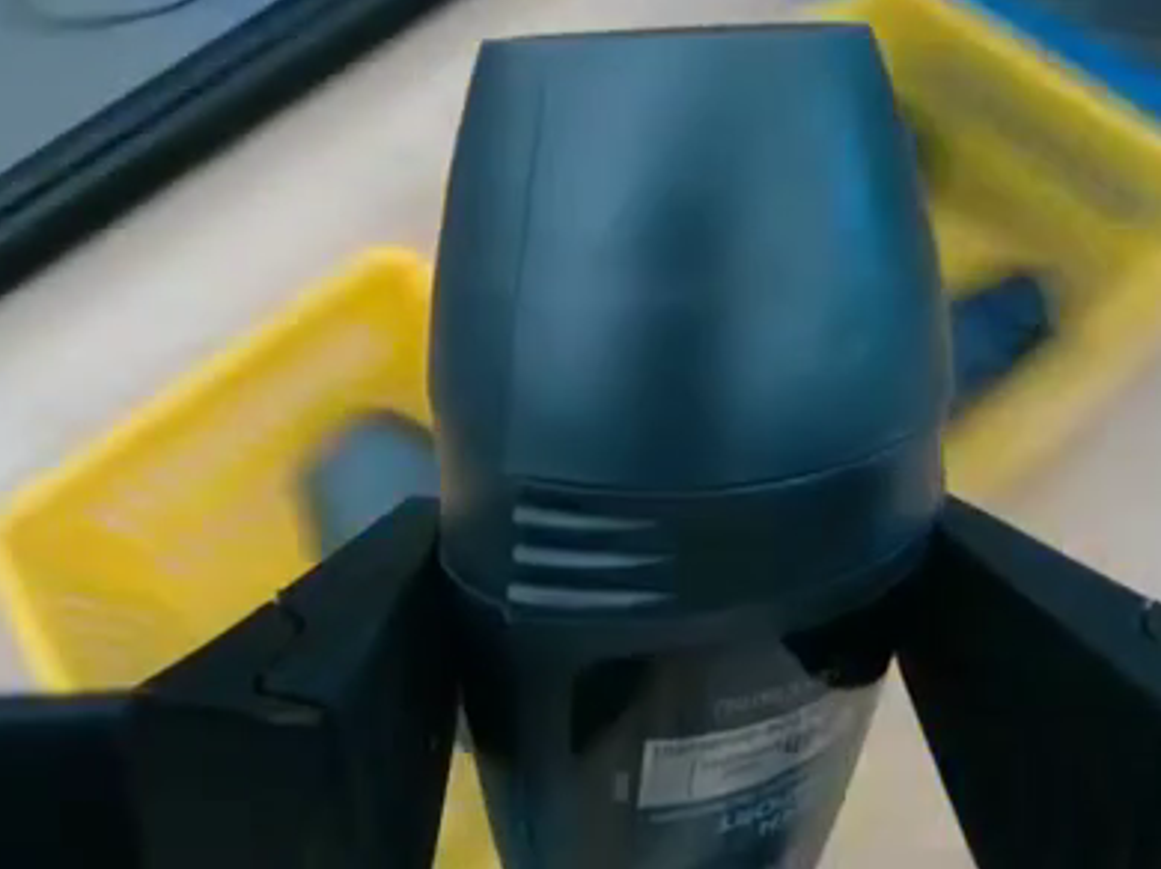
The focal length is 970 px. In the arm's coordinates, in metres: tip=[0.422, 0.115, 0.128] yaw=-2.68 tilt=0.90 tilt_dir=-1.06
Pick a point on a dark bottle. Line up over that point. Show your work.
Dark bottle: at (692, 367)
Where the gripper would land: (680, 516)
Error right in the image ≈ 0.000 m
Error up in the image ≈ -0.004 m
Image right, in the arm's axes = (cos(yaw), sin(yaw)) = (cos(-2.68), sin(-2.68)) = (-0.895, -0.445)
Image up, in the arm's axes = (-sin(yaw), cos(yaw)) = (0.445, -0.895)
Move = error right · image right + error up · image up = 0.000 · (-0.895, -0.445) + (-0.004) · (0.445, -0.895) = (-0.002, 0.004) m
Goal = tip + move = (0.422, 0.115) + (-0.002, 0.004) = (0.420, 0.119) m
Length of the move = √((-0.002)² + 0.004²) = 0.004 m
Already lined up (within 0.02 m)? 0.004 < 0.02, so yes
